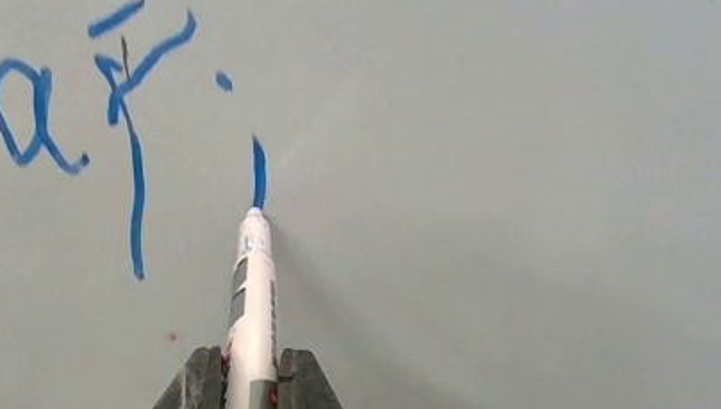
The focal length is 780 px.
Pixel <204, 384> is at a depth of 11.6 cm.
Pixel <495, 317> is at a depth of 21.3 cm.
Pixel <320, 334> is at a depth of 22.1 cm.
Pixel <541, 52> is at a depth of 18.3 cm.
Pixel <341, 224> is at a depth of 20.6 cm.
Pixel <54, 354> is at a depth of 23.2 cm.
